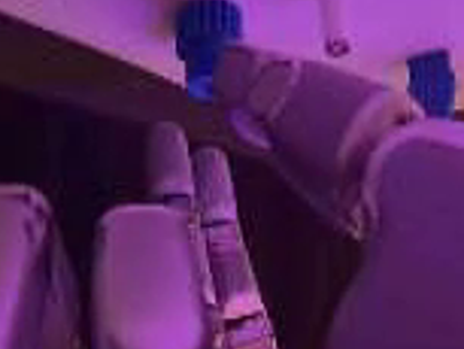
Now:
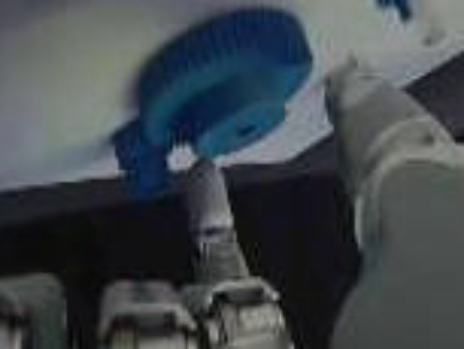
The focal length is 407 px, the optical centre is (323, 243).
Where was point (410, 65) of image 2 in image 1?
out of view
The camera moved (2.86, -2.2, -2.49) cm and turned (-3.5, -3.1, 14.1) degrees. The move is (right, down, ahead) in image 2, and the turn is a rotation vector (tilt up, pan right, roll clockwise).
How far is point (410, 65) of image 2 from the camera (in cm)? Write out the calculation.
Match in image 1: out of view, so can't triangulate
Depth ≈ 21.5 cm
